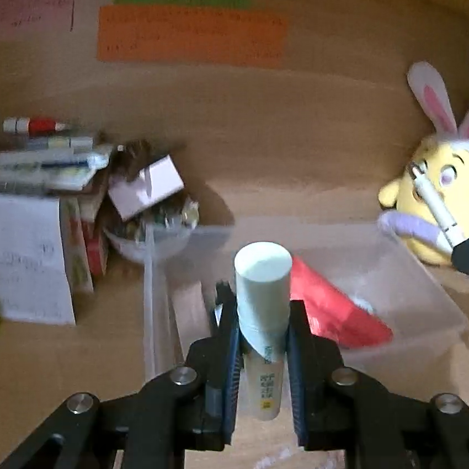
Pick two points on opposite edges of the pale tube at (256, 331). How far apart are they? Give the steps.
Actual size ≈ 1.4 cm
Opposite edges: (240, 331), (286, 331)
Size in the image = 286 − 240 = 46 px
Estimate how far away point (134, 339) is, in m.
0.280
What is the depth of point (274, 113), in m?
0.392
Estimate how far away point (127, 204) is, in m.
0.315
